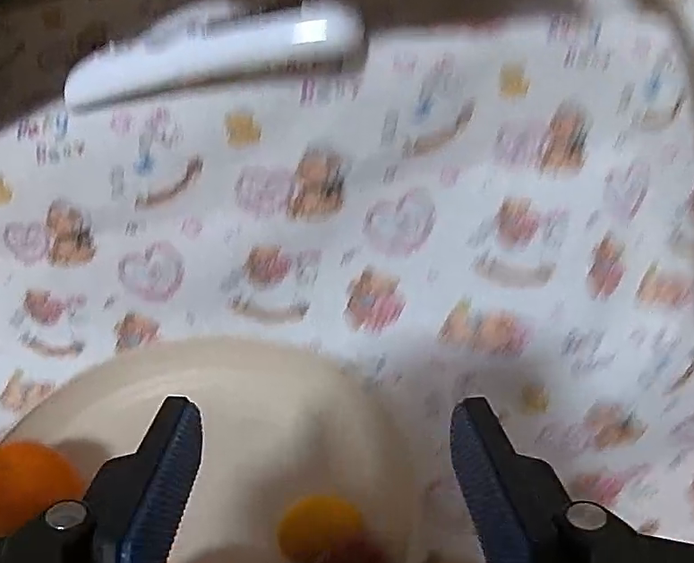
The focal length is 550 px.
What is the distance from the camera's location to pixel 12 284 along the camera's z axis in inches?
10.60

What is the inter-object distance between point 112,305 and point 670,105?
0.329m

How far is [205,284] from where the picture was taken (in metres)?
0.284

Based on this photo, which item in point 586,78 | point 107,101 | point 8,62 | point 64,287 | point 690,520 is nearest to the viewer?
point 690,520

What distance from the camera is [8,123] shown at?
23.6 centimetres

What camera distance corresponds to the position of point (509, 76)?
24.6 centimetres

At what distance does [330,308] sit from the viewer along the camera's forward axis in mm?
297

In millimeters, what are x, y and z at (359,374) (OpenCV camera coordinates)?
(6, 47, 278)

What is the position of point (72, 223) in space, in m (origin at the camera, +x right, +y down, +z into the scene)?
(-0.140, -0.029, 0.255)

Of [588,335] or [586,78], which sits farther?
[588,335]

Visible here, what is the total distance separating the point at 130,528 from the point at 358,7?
0.313 m

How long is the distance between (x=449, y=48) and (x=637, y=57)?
10.6cm

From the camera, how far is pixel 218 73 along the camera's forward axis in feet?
0.738

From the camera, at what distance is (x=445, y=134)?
25.9 cm

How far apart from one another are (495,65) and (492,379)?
15.9 cm

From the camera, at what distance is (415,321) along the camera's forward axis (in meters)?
0.296

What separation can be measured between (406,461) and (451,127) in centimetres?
15.7

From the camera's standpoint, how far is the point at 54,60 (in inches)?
11.88

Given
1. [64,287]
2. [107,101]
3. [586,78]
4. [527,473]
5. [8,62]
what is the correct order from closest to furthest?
[527,473] → [107,101] → [586,78] → [64,287] → [8,62]

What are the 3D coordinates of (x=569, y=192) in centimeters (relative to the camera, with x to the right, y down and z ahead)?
(11.8, -4.6, 27.3)

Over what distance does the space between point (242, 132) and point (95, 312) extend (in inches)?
5.26

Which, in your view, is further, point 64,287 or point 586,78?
point 64,287
